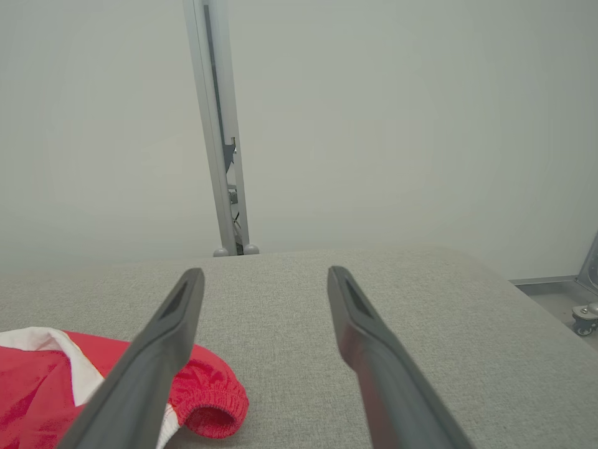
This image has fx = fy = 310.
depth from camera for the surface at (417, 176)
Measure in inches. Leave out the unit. 29.5
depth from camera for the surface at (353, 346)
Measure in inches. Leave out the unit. 3.1
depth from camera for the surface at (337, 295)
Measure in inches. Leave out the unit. 3.7
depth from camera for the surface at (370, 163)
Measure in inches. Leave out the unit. 28.5
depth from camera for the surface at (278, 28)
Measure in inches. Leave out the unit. 23.5
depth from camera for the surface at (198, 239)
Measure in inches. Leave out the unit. 29.0
